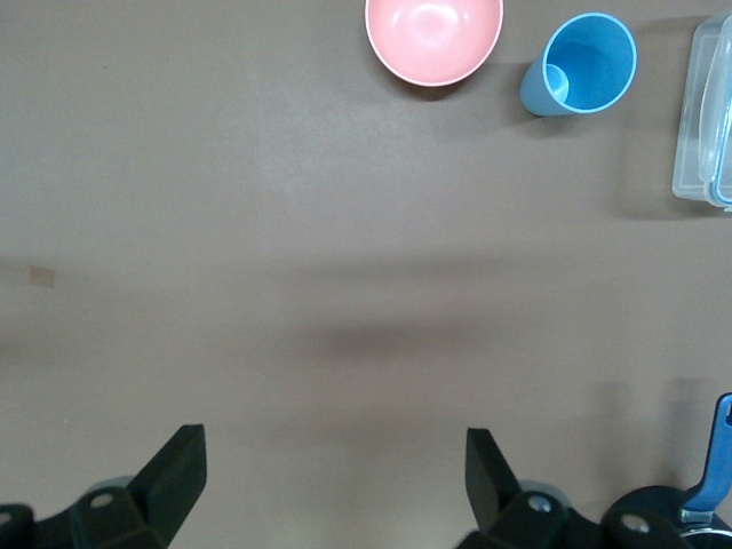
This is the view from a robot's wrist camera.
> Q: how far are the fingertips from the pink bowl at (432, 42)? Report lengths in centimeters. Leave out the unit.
44.7
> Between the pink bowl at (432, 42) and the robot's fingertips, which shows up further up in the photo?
the pink bowl at (432, 42)
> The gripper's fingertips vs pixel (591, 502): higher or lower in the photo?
higher
